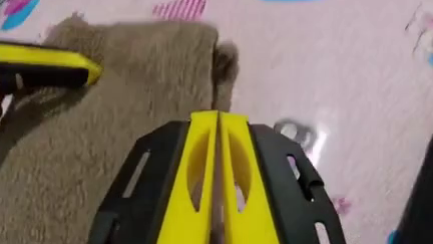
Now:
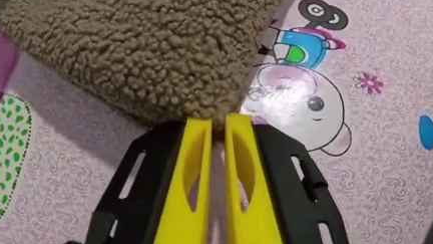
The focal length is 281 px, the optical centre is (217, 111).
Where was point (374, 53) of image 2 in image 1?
[346, 170]
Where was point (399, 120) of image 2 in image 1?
[365, 237]
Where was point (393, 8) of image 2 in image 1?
[373, 110]
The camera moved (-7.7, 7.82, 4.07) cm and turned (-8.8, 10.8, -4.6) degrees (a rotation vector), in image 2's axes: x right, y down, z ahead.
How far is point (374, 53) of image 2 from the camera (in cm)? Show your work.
Match in image 1: (346, 170)
Lens distortion: too large to triangulate
Depth by eye ≈ 23.9 cm
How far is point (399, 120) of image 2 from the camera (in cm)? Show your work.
Match in image 1: (365, 237)
Lens distortion: too large to triangulate
Depth by eye ≈ 21.5 cm
